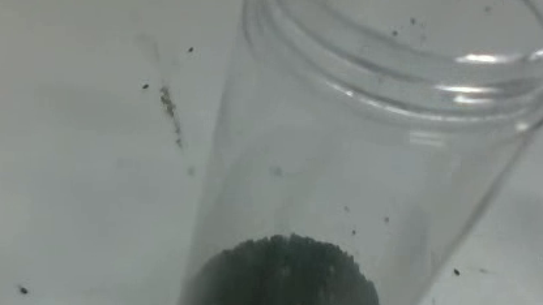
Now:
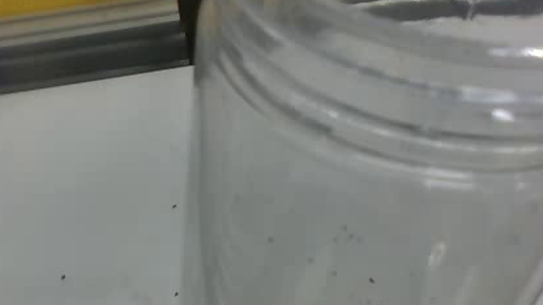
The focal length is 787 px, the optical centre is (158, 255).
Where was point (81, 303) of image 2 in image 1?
[74, 26]
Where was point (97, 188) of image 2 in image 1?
out of view
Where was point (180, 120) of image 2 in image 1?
out of view
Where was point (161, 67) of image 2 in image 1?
out of view
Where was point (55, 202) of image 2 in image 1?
out of view
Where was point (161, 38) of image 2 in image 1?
out of view
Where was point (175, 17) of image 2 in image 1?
out of view
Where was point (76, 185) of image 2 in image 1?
out of view
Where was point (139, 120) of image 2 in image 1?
out of view
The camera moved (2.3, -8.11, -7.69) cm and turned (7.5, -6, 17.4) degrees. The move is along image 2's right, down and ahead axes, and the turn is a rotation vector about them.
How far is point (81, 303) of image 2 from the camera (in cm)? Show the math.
Same point in image 1: (74, 26)
Lens distortion: small
Corrected for the turn = (74, 26) rotated by (-7.5, 6, -17.4) degrees = (110, 156)
Parallax in y = 156 − 303 = -147 px
Pixels from centre = 156 − 255 = -99 px
Depth = (focal length × move down − pixels from centre × move ahead) / parallax = (787 × (-8.11) − (-99) × (-7.69)) / (-147) = (-6382.57 − 761.31) / (-147) = -7143.88 / (-147) = 48.6 cm
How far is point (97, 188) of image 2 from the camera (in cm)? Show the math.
Same point in image 1: out of view, so can't triangulate
Depth by eye ≈ 55.6 cm
